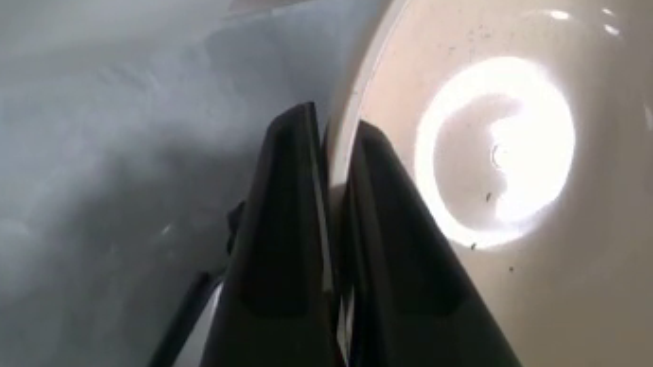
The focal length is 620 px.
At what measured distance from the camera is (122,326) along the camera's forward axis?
70.3 cm

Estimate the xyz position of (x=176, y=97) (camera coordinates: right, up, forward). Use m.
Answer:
(-0.178, 0.102, 0.710)

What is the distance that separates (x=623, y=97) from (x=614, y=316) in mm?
64

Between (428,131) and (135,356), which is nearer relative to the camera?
(428,131)

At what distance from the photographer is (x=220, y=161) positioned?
0.736 m

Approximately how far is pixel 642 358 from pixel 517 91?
8.3cm

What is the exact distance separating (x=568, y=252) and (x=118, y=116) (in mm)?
589

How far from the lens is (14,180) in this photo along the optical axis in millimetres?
643

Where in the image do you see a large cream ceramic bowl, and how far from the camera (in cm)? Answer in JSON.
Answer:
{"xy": [625, 154], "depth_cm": 18.7}

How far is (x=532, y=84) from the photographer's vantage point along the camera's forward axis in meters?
0.179

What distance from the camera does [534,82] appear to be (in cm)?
17.9

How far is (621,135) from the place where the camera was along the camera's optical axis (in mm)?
186

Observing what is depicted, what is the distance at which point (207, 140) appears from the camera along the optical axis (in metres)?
0.728

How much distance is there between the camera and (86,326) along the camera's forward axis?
27.16 inches

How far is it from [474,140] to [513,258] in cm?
4.0

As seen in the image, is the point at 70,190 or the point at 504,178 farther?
the point at 70,190

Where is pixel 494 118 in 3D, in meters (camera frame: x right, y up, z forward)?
(0.048, 0.019, 0.180)
